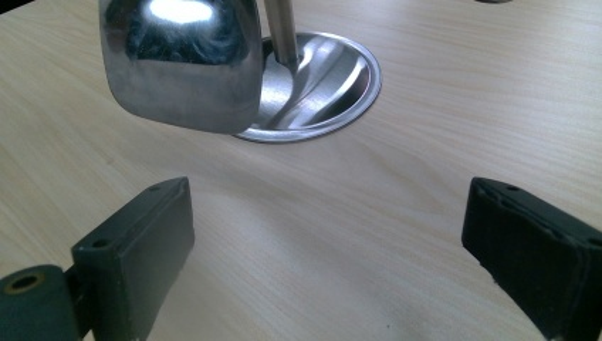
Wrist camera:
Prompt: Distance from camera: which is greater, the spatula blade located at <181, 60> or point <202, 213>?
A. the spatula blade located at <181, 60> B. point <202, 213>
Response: B

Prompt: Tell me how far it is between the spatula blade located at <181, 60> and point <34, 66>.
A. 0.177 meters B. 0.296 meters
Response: B

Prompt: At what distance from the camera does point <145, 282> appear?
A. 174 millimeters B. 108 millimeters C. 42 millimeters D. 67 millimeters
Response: D

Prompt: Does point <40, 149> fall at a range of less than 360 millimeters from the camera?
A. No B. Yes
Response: B

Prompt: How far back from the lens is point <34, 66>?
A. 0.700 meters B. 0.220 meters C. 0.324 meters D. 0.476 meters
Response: C

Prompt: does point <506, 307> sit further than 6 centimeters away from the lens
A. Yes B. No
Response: A

